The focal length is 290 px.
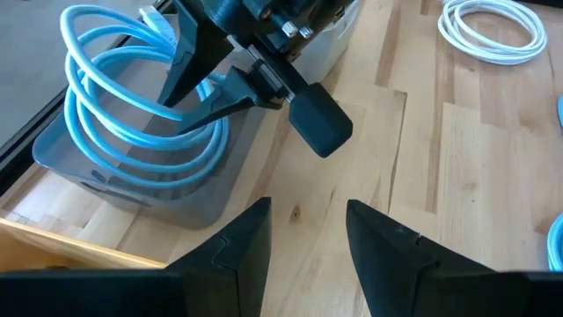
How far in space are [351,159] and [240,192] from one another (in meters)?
0.120

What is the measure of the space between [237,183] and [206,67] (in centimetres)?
11.7

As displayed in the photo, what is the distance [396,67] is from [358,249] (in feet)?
1.121

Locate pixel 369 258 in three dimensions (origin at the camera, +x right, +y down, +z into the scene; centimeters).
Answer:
(2.5, 2.8, 8.3)

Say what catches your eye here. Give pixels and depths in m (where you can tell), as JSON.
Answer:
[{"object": "grey translucent bin", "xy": [179, 190], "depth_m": 0.283}, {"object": "light blue coiled cable", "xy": [132, 119]}]

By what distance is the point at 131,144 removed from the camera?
30.4 centimetres

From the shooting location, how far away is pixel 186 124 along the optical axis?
218mm

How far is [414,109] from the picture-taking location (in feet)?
1.099

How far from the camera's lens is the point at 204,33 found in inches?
7.57

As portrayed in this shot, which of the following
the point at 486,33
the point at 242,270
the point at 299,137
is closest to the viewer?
the point at 242,270

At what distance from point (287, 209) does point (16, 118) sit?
324 millimetres

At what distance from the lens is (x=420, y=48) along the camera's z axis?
0.391 m

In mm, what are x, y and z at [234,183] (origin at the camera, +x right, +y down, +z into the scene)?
(-50, 22, 286)

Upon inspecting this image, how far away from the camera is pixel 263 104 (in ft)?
0.641

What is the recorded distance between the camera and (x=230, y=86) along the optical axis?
0.640 feet

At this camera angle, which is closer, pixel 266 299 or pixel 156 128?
pixel 266 299

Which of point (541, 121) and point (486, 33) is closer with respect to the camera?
point (541, 121)

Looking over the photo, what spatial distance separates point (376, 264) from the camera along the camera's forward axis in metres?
0.080
